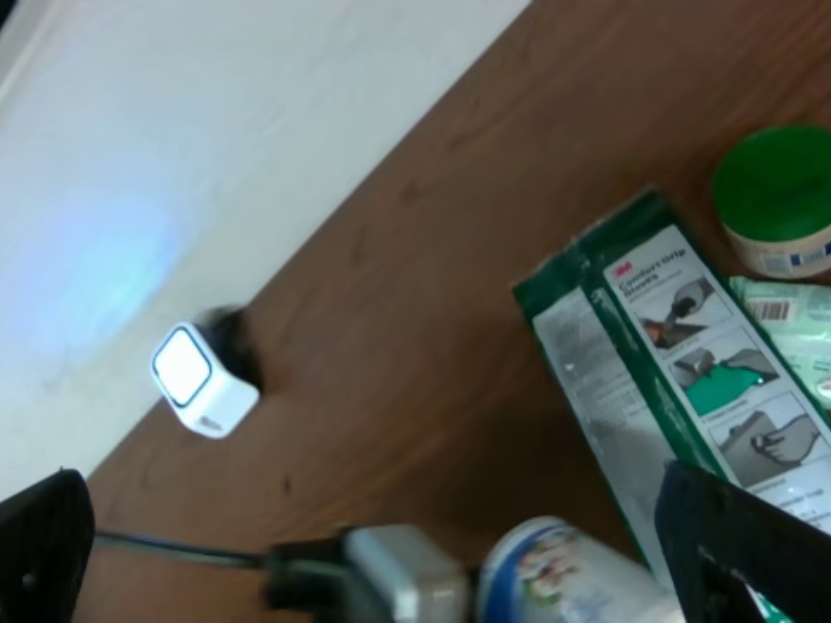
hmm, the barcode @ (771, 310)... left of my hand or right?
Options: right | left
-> right
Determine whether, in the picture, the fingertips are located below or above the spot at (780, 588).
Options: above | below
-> above
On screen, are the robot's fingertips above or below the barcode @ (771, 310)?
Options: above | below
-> below
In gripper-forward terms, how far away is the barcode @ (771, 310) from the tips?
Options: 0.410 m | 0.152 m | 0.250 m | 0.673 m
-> 0.250 m
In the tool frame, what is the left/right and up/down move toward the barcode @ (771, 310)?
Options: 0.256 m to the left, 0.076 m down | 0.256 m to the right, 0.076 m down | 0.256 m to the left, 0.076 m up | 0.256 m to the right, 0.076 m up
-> 0.256 m to the right, 0.076 m down
